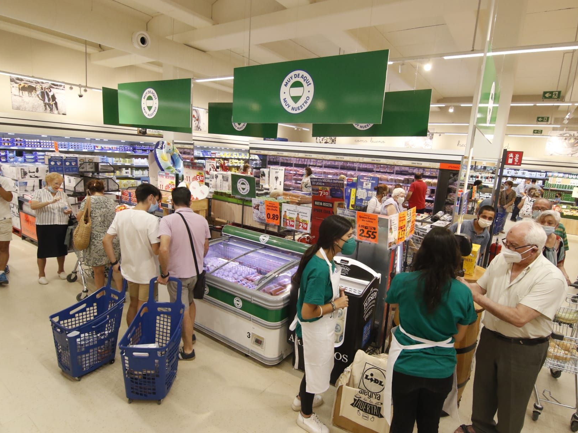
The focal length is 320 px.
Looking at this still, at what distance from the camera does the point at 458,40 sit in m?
8.04

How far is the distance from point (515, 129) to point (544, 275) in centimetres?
1787

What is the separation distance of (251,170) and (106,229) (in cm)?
744

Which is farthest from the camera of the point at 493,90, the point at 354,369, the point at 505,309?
the point at 493,90

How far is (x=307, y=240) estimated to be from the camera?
172 inches

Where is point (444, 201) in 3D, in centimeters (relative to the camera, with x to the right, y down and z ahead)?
(441, -44, 901)

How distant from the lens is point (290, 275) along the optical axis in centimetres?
370

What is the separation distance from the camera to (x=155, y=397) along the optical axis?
9.21 feet

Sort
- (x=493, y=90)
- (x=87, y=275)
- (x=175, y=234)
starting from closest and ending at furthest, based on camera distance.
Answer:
(x=175, y=234) → (x=493, y=90) → (x=87, y=275)

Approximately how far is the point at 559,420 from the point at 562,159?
14.8 metres

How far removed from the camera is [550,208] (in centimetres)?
469

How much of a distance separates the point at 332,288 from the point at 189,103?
4343 millimetres

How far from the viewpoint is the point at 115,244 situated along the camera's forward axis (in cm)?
421

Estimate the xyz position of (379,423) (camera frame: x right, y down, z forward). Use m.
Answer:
(0.68, 1.57, 2.42)

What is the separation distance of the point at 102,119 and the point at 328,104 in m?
12.0

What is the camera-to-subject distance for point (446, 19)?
652cm

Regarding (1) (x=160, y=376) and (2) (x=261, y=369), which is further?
(2) (x=261, y=369)

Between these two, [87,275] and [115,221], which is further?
[87,275]

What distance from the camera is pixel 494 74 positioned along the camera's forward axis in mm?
3616

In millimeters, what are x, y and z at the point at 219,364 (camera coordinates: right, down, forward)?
(-719, 1539, 3370)

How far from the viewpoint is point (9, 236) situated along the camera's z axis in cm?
503

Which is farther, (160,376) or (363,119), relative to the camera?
(363,119)

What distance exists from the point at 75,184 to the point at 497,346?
7277 mm
